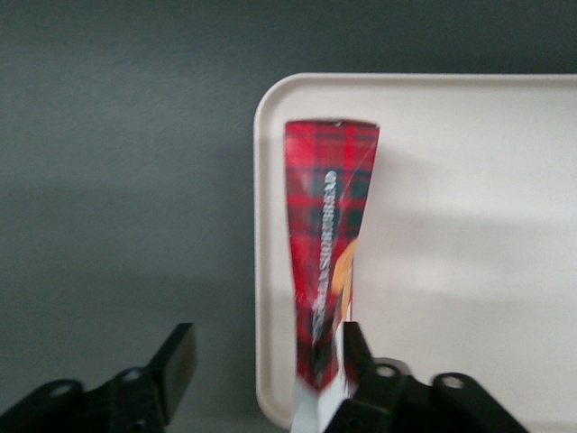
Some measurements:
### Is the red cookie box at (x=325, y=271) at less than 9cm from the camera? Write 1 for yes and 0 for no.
0

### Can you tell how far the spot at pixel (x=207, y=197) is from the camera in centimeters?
26cm

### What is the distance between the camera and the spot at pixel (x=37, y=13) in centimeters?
24cm

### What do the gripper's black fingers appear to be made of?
Black plastic, with metal screws

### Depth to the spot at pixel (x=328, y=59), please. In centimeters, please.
24cm

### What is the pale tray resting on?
The pale tray is on a dark, plain surface.

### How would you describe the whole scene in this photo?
A red tartan shortbread package stands or lies at the left side of a pale, round-cornered tray on a dark grey-green surface. Two black gripper fingers reach in from the bottom edge, with the right one close to the package.

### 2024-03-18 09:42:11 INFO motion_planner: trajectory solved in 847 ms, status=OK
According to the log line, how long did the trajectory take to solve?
847 ms

